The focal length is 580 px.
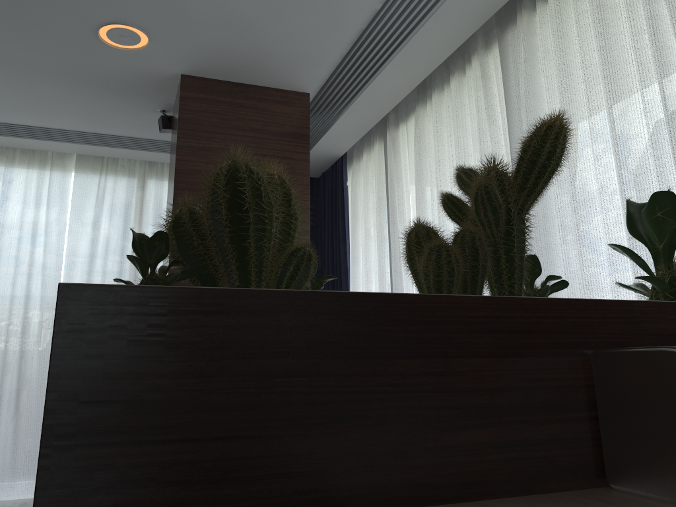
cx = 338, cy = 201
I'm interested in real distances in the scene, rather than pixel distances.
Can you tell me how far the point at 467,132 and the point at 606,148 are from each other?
1.06 meters

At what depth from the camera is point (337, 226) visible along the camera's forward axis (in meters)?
4.77

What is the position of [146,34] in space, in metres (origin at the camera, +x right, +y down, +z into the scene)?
(-0.99, -0.86, 3.01)

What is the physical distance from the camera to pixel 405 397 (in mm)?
582

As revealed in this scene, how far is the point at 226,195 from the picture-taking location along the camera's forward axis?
0.59m

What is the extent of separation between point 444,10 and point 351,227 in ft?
7.04

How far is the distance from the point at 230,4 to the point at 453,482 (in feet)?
8.51

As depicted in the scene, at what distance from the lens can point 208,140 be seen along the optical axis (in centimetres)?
337

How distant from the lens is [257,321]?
550 millimetres

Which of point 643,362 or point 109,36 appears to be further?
point 109,36

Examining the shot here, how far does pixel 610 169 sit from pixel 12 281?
13.4ft

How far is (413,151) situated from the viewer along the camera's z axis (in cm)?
383

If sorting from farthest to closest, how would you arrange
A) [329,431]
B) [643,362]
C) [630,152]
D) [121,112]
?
1. [121,112]
2. [630,152]
3. [643,362]
4. [329,431]

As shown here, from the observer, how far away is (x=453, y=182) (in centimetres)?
333

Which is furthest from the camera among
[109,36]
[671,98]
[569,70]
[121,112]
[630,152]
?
[121,112]

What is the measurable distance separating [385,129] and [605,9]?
2.13 m

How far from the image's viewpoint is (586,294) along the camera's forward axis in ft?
7.33

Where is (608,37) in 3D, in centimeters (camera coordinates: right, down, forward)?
(104, -63, 225)

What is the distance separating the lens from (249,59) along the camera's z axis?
3272mm

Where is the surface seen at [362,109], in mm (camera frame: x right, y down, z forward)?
(163, -622, 3936)

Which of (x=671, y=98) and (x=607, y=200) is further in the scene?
(x=607, y=200)

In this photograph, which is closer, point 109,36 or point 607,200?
point 607,200

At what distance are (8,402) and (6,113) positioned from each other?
2036 millimetres
